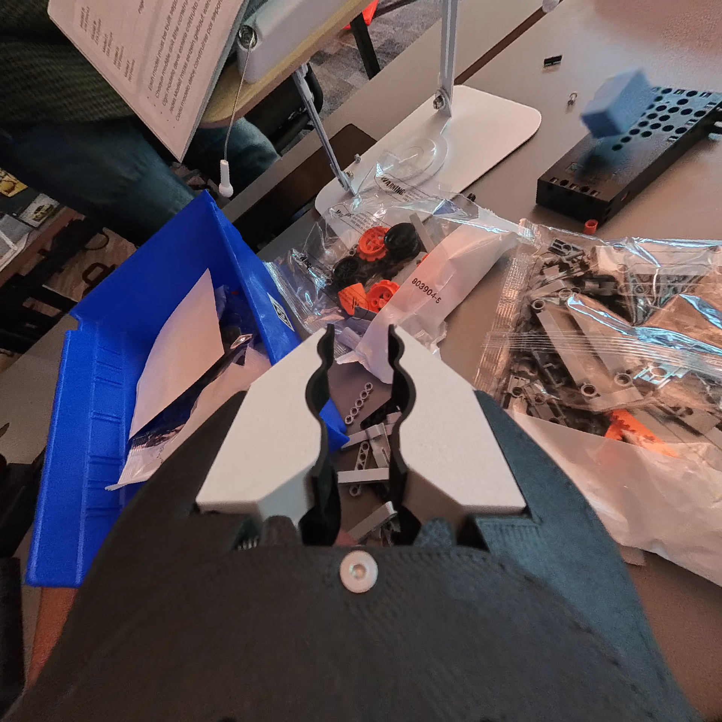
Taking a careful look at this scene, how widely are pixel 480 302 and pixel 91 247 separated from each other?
2715 mm

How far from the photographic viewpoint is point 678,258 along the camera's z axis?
0.176m

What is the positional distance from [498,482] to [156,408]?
0.996ft

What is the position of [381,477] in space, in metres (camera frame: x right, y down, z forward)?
(0.015, 0.081, 0.211)

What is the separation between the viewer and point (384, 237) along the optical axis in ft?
0.954

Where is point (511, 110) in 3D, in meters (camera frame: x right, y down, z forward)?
(0.156, -0.259, 0.313)

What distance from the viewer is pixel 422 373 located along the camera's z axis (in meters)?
0.101

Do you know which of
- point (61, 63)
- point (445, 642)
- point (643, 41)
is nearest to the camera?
point (445, 642)

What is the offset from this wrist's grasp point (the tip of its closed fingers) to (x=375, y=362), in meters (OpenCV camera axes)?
(0.012, 0.017, 0.093)

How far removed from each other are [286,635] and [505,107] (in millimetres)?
442

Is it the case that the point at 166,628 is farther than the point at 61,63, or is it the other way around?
the point at 61,63

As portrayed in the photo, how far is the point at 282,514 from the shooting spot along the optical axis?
6.7 cm

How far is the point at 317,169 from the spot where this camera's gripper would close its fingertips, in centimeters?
39.3

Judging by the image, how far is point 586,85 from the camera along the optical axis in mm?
288

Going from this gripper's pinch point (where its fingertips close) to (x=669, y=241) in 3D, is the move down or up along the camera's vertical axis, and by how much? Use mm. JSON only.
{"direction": "up", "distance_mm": 56}

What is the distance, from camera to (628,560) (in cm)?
15.0

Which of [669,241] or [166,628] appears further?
[669,241]

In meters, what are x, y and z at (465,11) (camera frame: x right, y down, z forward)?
(0.151, -0.506, 0.438)

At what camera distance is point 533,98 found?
0.312 m

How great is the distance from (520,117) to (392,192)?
147 millimetres

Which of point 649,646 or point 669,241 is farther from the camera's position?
point 669,241

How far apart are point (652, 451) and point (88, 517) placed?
37.0 centimetres

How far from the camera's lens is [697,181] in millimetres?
213

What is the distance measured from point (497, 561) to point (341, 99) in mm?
2730

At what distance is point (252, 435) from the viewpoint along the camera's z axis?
3.09 inches

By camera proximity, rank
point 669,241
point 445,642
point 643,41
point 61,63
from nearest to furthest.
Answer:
point 445,642 → point 669,241 → point 643,41 → point 61,63

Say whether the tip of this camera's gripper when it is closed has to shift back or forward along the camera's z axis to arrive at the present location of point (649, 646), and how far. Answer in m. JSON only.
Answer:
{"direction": "back", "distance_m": 0.107}
